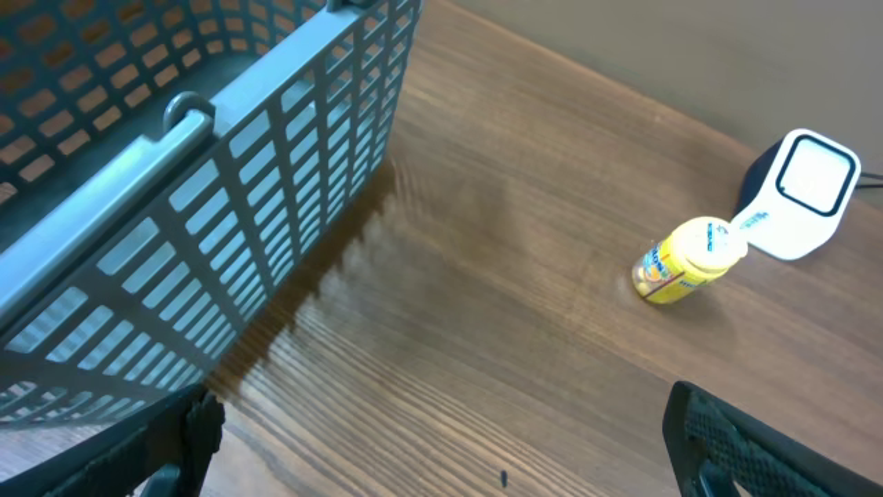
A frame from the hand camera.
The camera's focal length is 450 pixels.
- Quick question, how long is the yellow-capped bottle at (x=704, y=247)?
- ~4.3 in
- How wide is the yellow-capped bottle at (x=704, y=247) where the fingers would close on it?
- ~2.1 in
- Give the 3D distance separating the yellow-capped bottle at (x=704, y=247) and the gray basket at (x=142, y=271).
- ~16.4 in
